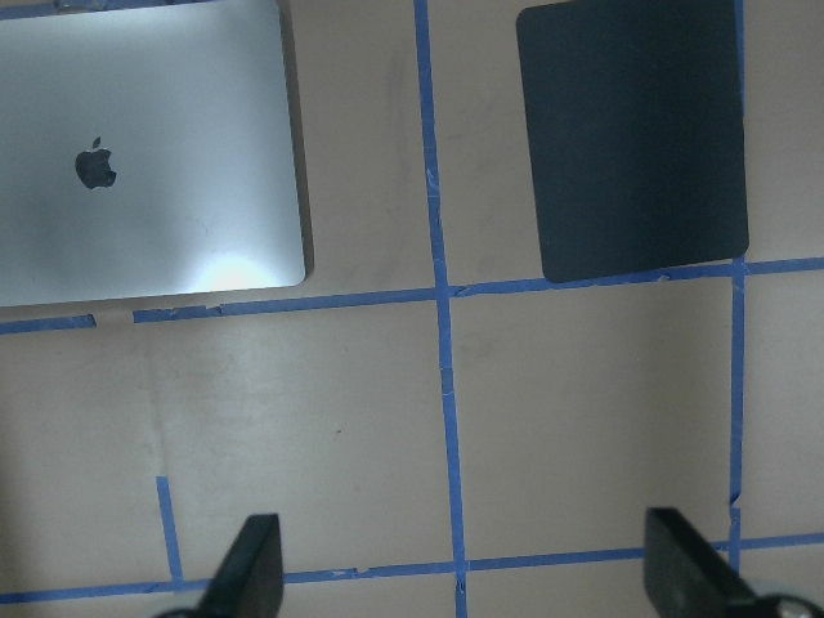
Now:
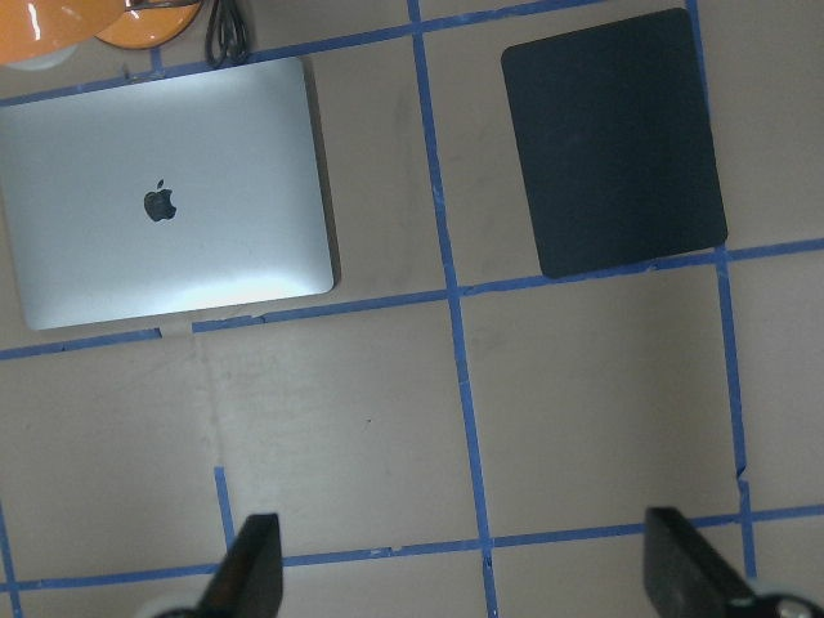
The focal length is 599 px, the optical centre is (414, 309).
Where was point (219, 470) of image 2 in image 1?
[162, 481]
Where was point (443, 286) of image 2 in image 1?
[431, 284]
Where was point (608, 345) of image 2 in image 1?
[609, 360]
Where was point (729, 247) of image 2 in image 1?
[748, 259]
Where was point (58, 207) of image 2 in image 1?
out of view
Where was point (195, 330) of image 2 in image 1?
[136, 319]
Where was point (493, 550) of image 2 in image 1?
[468, 573]
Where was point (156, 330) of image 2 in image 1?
[89, 317]
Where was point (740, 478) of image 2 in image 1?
[733, 505]
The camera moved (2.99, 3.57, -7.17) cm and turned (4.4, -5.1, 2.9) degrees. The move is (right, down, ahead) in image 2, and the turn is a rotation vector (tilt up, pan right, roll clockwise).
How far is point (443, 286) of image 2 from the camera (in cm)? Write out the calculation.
In image 1: (431, 284)
Lens distortion: small
With the camera's turn undone = (431, 284) rotated by (-4.4, 5.1, -2.9) degrees = (484, 328)
Shift in y = 328 − 286 = 42 px
Pixels from centre = 328 − 309 = 19 px
Depth = (focal length × move down − pixels from centre × move ahead) / shift = (599 × 3.57 − 19 × (-7.17)) / 42 = (2138.43 − (-136.23)) / 42 = 2274.66 / 42 = 54.2 cm
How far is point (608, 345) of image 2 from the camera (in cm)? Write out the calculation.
In image 1: (609, 360)
Lens distortion: small
With the camera's turn undone = (609, 360) rotated by (-4.4, 5.1, -2.9) degrees = (676, 398)
Shift in x = 676 − 608 = 68 px
Pixels from centre = 676 − 414 = 262 px
Depth = (focal length × move right − pixels from centre × move ahead) / shift = (599 × 2.99 − 262 × (-7.17)) / 68 = (1791.01 − (-1878.54)) / 68 = 3669.55 / 68 = 54.0 cm
